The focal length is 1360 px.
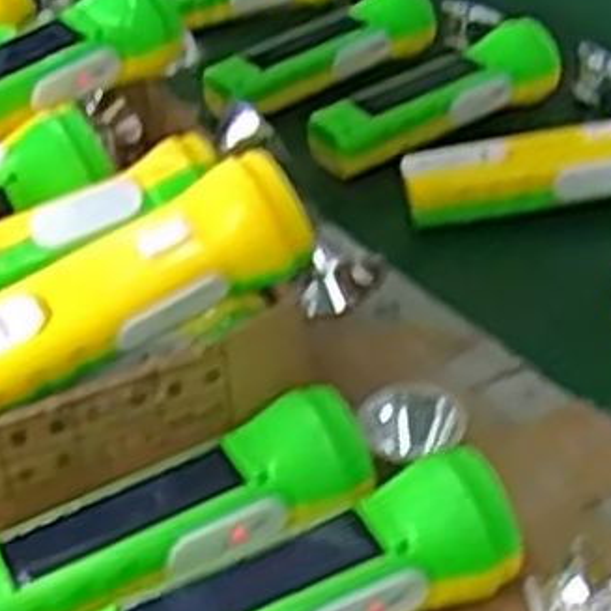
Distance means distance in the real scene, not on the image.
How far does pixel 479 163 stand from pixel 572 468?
21.2cm

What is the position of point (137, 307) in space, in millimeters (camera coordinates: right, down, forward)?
(-64, 0, 519)

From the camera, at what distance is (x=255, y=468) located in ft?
1.72

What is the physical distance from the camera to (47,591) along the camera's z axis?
489mm

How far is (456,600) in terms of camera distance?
1.635 ft

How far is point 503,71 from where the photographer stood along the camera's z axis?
817mm

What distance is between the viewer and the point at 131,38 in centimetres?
65.0

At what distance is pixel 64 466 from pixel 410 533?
0.442 ft

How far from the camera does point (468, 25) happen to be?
921 millimetres

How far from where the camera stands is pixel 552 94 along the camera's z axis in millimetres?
828

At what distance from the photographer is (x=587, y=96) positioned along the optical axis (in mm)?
853

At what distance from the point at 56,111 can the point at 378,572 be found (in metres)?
0.26

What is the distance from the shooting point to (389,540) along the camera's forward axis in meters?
0.48

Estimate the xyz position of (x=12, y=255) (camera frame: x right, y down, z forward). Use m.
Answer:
(-0.122, -0.021, 0.569)

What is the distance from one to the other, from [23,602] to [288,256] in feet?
0.53

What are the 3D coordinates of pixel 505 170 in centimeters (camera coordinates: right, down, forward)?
(10.7, -7.2, 72.4)

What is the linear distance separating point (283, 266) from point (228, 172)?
0.04 metres
